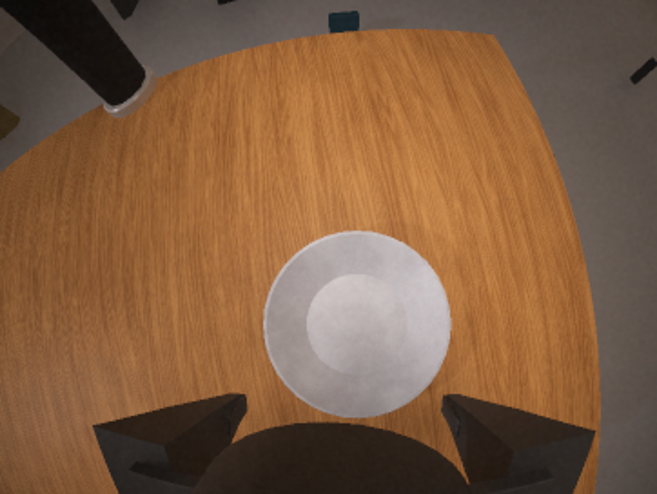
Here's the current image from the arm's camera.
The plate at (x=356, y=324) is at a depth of 28.3 centimeters.
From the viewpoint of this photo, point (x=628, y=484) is 81.9 centimeters away.
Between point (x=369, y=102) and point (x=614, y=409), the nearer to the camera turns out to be point (x=369, y=102).
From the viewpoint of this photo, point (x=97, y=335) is 30.0 centimeters away.
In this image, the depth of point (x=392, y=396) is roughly 25.2 centimeters.
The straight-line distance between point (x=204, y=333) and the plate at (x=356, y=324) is 15.5 centimeters.
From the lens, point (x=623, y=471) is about 85.4 centimeters away.
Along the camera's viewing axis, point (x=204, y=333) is 29.3 centimeters out.
